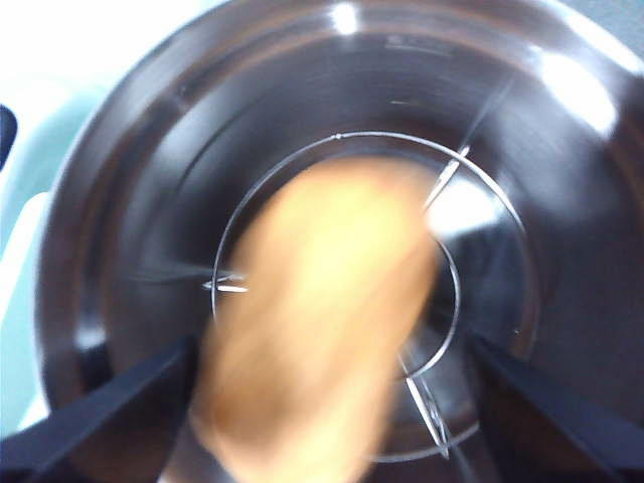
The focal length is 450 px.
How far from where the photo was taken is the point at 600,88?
0.104 m

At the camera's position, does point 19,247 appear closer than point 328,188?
No

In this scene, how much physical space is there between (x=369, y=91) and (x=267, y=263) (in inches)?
2.26

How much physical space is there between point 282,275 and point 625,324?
90 mm

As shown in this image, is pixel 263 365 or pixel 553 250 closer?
pixel 263 365

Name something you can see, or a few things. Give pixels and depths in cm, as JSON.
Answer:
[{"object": "potato", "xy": [317, 326], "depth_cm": 10.9}]

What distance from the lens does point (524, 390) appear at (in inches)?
3.56

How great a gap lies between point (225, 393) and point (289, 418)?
0.016 metres

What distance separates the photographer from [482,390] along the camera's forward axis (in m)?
0.108

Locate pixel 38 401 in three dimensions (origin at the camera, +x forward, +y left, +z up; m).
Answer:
(0.164, 0.105, -0.059)

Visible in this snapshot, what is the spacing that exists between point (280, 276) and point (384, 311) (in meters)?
0.028

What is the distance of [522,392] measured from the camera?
0.296ft

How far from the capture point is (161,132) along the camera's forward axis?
0.384 ft

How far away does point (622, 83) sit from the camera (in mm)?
100

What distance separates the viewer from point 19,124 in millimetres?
123

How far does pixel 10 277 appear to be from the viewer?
0.149 meters

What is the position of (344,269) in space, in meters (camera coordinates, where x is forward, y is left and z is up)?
(0.116, -0.004, -0.007)
